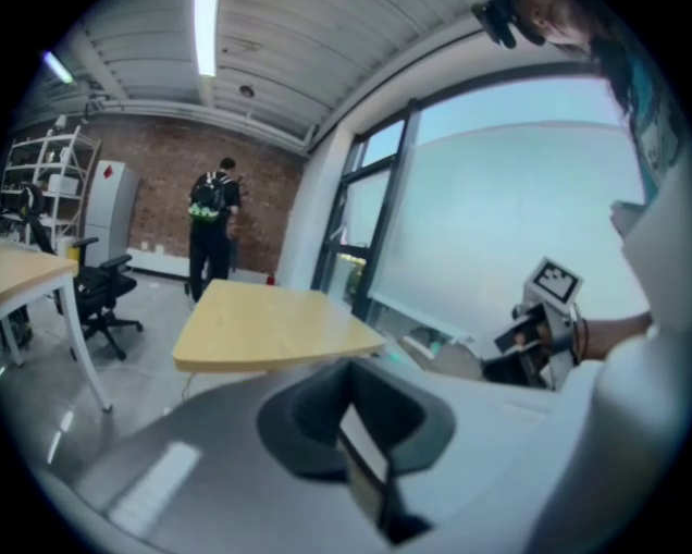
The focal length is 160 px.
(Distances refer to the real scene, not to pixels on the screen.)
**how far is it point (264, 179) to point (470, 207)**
It comes to 293 cm.

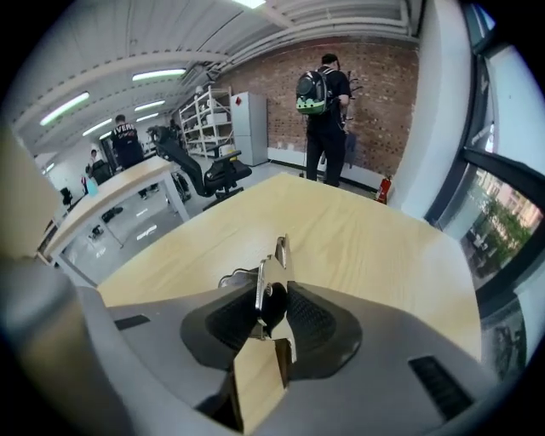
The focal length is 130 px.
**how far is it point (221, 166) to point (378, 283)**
It comes to 140 cm.

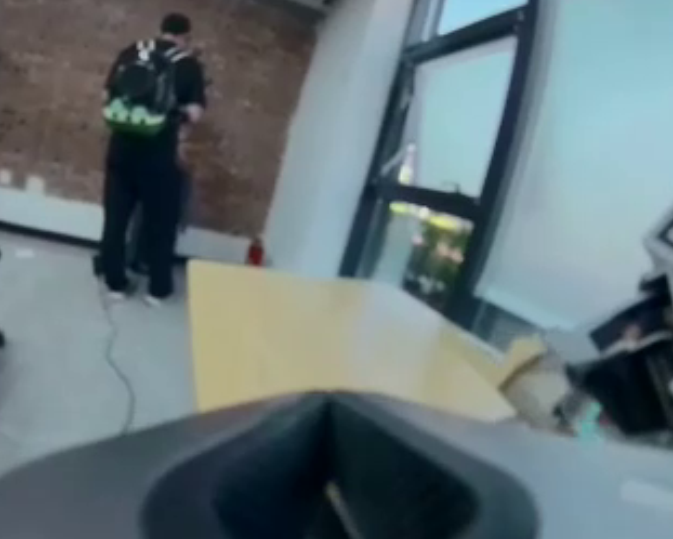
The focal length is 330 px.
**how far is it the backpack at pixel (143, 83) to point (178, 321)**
It comes to 133 cm.

